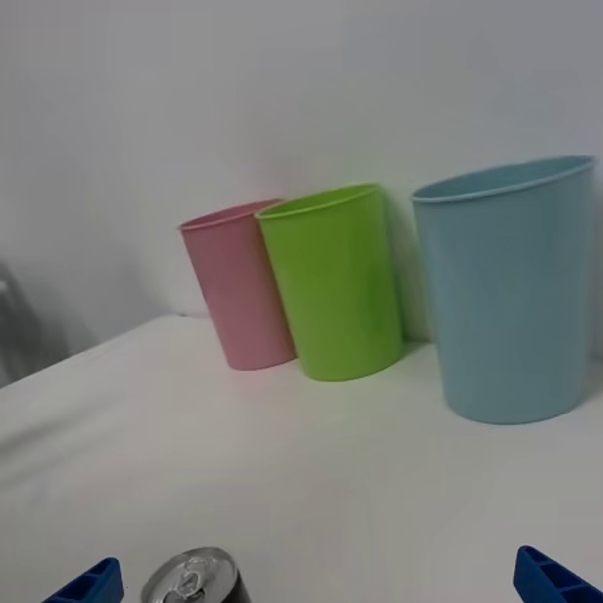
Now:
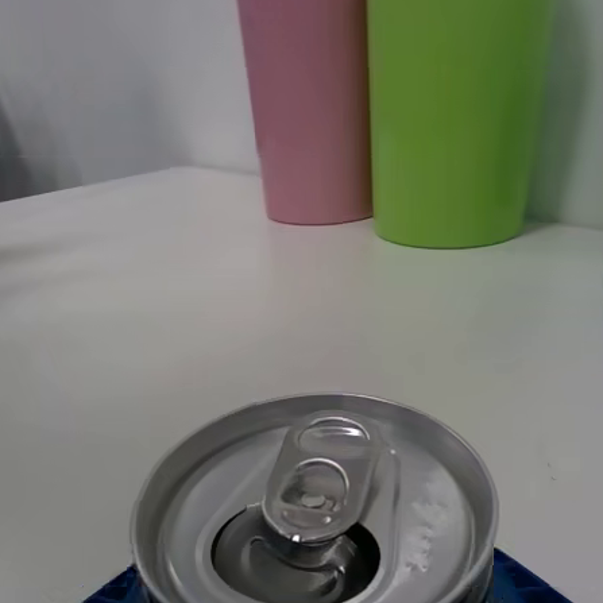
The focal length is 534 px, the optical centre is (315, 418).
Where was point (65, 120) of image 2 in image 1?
[66, 284]
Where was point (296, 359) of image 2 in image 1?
[239, 487]
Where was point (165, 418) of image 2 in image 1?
[162, 540]
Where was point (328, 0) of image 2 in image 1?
[239, 233]
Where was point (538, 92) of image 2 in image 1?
[385, 271]
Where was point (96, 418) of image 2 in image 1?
[123, 545]
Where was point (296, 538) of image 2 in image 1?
[182, 595]
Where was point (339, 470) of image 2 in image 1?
[196, 574]
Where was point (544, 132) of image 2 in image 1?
[405, 285]
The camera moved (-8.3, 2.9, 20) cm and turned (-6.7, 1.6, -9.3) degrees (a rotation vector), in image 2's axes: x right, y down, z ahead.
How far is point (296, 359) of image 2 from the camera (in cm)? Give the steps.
In image 1: (239, 487)
Lens distortion: small
Without the rotation = (239, 487) rotated by (6.7, -1.6, 9.3) degrees = (219, 410)
Parallax in x = 219 - 296 = -77 px
Pixels from centre = 219 - 315 = -96 px
Depth = (focal length * move right - pixels from centre * move ahead) / parallax = (534 * (-8.3) - (-96) * 20) / (-77) = (-4432.2 - (-1920)) / (-77) = -2512.2 / (-77) = 32.6 cm
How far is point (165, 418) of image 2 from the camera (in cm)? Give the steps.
In image 1: (162, 540)
Lens distortion: small
Without the rotation = (162, 540) rotated by (6.7, -1.6, 9.3) degrees = (136, 450)
Parallax in y = 450 - 418 = 32 px
Pixels from centre = 450 - 418 = 32 px
Depth = (focal length * move down - pixels from centre * move ahead) / parallax = (534 * 2.9 - 32 * 20) / 32 = (1548.6 - 640) / 32 = 908.6 / 32 = 28.4 cm
